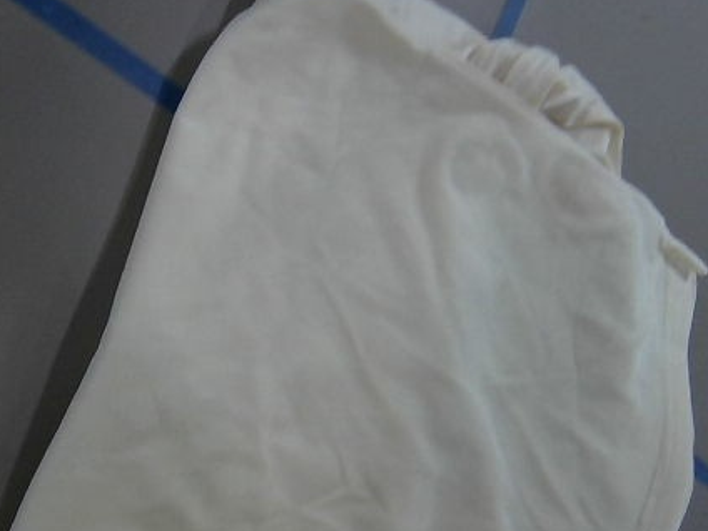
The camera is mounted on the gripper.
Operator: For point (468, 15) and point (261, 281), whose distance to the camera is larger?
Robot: When point (468, 15) and point (261, 281) are compared by camera distance, the farther is point (468, 15).
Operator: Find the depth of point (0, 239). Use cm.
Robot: Point (0, 239) sits 24.4 cm from the camera.
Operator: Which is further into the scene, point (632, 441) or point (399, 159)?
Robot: From the camera's viewpoint, the farther of point (632, 441) and point (399, 159) is point (632, 441).
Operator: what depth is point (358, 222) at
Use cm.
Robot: In this image, the depth of point (358, 222) is roughly 30.3 cm.
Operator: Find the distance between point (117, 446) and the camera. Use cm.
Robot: Relative to the camera, point (117, 446) sits at a depth of 25.0 cm.
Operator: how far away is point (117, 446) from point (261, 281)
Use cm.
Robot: In the real scene, point (261, 281) and point (117, 446) are separated by 7.7 cm, point to point.
